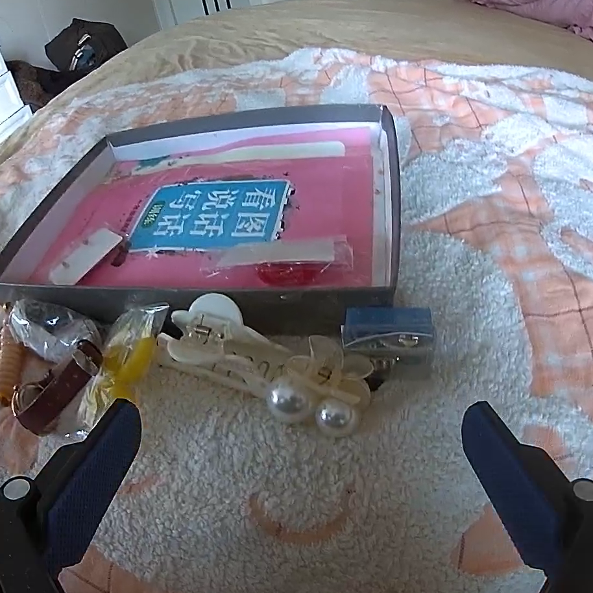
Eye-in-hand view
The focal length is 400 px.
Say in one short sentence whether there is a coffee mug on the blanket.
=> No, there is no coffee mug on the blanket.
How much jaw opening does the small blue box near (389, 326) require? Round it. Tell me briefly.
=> That'd be about 4 cm.
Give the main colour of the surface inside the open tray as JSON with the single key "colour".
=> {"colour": "pink"}
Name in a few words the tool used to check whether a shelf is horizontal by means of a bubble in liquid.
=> A spirit level
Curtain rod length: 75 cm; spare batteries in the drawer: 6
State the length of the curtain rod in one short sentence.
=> The curtain rod is 75 cm long.
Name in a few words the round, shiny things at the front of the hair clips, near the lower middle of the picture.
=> Two pearl-like beads
